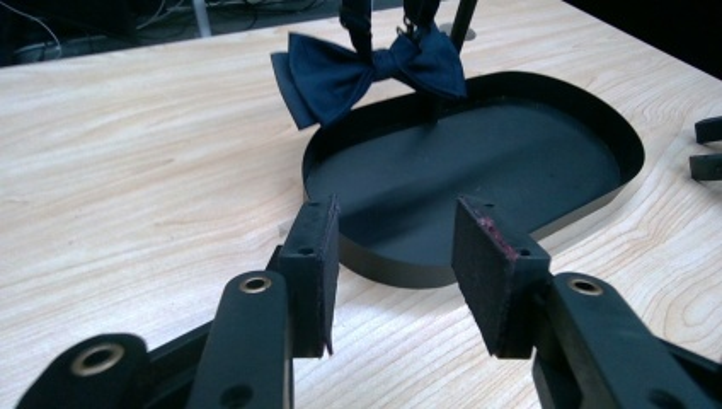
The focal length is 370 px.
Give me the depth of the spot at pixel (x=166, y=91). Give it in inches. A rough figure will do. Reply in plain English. Along the camera's viewing axis, the spot at pixel (x=166, y=91) is 13 inches out.
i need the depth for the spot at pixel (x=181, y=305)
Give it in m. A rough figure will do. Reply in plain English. The estimated depth of the spot at pixel (x=181, y=305) from the camera is 0.21 meters.
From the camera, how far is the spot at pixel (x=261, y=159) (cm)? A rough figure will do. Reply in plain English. Seen from the camera, the spot at pixel (x=261, y=159) lies at a depth of 29 centimeters.
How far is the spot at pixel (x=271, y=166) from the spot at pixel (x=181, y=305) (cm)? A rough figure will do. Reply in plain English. distance from the spot at pixel (x=271, y=166) to the spot at pixel (x=181, y=305) is roughly 12 centimeters
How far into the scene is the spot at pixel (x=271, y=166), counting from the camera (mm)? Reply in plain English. In camera coordinates, the spot at pixel (x=271, y=166) has a depth of 286 millimeters.
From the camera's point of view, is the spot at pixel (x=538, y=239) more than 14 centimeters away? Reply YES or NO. YES
